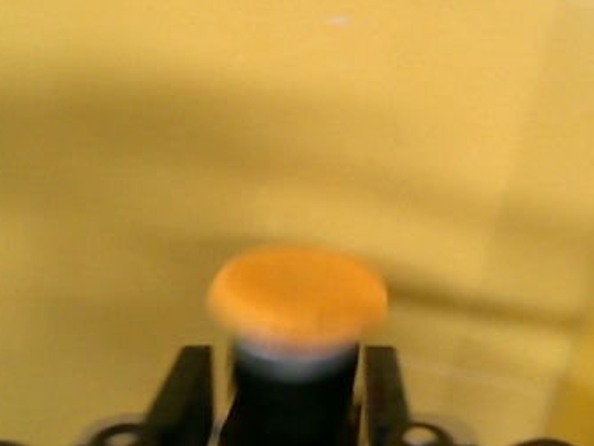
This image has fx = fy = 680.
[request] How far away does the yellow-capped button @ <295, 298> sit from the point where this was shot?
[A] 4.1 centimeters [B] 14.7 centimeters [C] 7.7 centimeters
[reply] [B]
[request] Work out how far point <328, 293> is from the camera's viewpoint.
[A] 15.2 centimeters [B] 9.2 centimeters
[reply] [A]
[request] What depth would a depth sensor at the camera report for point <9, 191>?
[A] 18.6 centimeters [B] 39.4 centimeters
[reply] [A]
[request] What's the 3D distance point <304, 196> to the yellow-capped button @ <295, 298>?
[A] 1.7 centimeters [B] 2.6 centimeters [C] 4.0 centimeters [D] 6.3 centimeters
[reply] [C]
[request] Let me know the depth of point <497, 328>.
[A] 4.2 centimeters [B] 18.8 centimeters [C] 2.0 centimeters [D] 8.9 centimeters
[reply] [B]
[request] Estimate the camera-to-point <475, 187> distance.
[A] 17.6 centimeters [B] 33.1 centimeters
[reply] [A]
